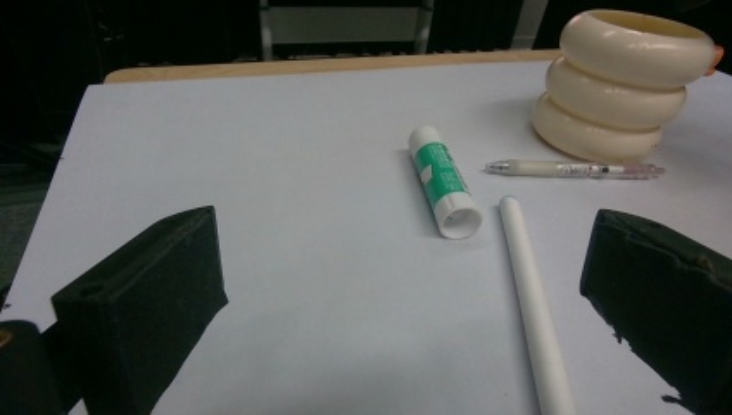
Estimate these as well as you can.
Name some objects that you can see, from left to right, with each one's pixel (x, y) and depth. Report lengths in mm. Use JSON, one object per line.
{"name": "green glue stick", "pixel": [456, 215], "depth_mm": 215}
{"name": "white pen", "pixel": [527, 168], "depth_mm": 278}
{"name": "white stick", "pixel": [548, 365], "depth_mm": 156}

